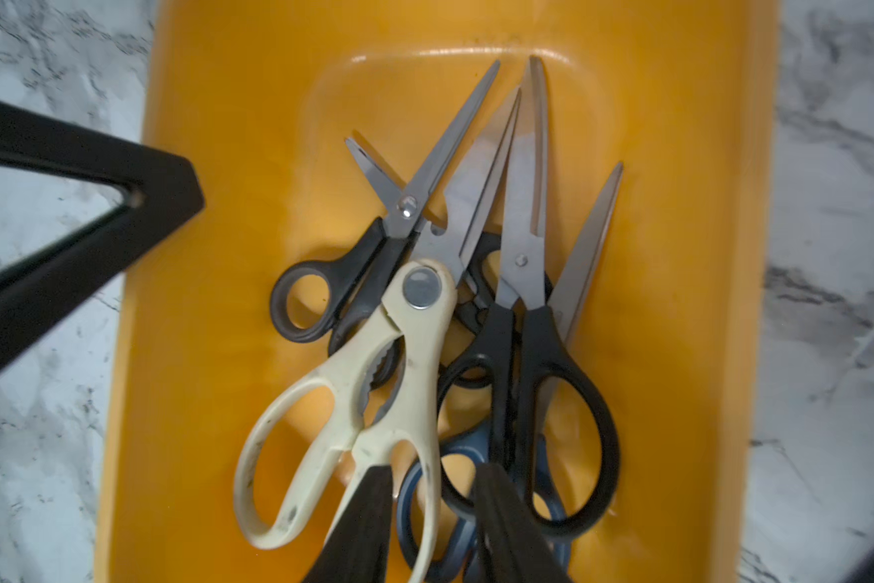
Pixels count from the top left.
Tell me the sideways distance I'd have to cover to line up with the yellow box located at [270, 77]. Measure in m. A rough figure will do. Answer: Relative to the jaws, the side-to-side position of the yellow box located at [270, 77] is 0.07 m left.
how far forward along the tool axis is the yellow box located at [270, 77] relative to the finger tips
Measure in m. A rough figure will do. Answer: The along-axis distance from the fingertips to the yellow box located at [270, 77] works out to 0.10 m.
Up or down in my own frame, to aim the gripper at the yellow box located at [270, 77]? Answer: In the tool frame, the vertical direction toward the yellow box located at [270, 77] is up.
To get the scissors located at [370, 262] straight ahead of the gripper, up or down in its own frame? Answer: In the gripper frame, the vertical direction toward the scissors located at [370, 262] is up.
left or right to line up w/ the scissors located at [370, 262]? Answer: The scissors located at [370, 262] is positioned to the gripper's left.
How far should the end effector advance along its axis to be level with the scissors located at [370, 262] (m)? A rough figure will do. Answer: The along-axis distance from the fingertips to the scissors located at [370, 262] works out to 0.07 m.
